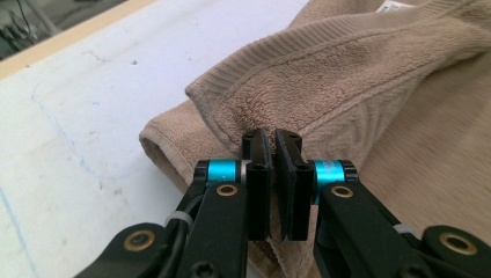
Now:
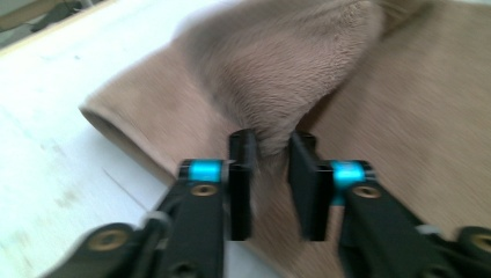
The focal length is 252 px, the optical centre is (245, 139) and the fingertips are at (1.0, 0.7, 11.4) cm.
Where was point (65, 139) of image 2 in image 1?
[124, 177]
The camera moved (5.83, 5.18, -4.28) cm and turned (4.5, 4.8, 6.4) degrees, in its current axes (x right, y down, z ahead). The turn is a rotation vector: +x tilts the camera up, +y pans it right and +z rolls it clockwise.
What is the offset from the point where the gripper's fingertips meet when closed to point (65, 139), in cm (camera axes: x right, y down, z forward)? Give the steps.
Same point in image 1: (124, 177)
Lens distortion: small
With the camera's turn undone = (124, 177) rotated by (-4.5, -4.8, -6.4) degrees = (101, 215)
Shift in y = 215 − 139 = 76 px
Pixels from centre = 215 − 139 = 76 px
Depth = (focal length × move down − pixels from centre × move ahead) ÷ shift = (252 × 5.18 − 76 × (-4.28)) ÷ 76 = (1305.36 − (-325.28)) ÷ 76 = 1630.64 ÷ 76 = 21.5 cm
Right of the camera ≈ -15.5 cm
Down from the camera ≈ 0.0 cm
Offset = (right, down, depth) − fingertips = (-15.5, 0.0, 21.5) − (1.0, 0.7, 11.4) = (-16.5, -0.7, 10.1) cm
Between the fingers? no
